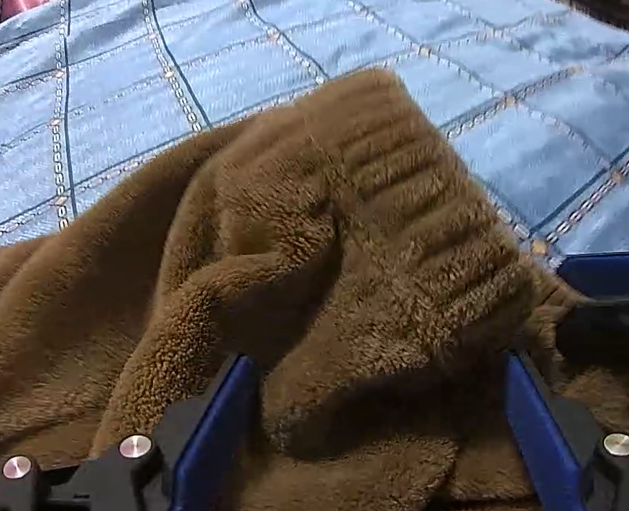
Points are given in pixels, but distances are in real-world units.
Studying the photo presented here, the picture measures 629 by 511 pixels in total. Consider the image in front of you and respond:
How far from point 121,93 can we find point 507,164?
0.369 m

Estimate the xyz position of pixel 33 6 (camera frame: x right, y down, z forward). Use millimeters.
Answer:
(-672, -552, 746)

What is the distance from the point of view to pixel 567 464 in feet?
0.217

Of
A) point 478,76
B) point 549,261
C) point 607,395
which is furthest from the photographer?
point 478,76

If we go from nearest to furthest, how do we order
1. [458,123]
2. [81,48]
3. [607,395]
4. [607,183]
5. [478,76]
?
[607,395]
[607,183]
[458,123]
[478,76]
[81,48]

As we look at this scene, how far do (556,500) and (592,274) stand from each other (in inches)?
4.28

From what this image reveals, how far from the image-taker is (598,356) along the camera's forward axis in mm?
103

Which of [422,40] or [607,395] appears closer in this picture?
[607,395]

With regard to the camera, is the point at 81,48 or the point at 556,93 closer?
the point at 556,93

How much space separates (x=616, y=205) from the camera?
0.913 feet

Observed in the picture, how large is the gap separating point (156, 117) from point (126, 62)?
0.144m

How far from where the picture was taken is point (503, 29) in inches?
18.70

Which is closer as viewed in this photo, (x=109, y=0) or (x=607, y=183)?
(x=607, y=183)

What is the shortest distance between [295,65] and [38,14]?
0.429m

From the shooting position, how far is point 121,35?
486 millimetres

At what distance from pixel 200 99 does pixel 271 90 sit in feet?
0.220

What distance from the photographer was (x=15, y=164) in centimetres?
33.9

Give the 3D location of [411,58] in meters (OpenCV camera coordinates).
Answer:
(0.097, -0.206, 0.422)

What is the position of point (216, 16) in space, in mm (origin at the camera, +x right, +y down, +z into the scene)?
(-135, -304, 503)

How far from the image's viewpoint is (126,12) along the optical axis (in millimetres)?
501

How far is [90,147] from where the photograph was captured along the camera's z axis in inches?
13.67

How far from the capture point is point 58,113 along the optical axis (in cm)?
38.7

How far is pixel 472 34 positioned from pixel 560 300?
462 millimetres
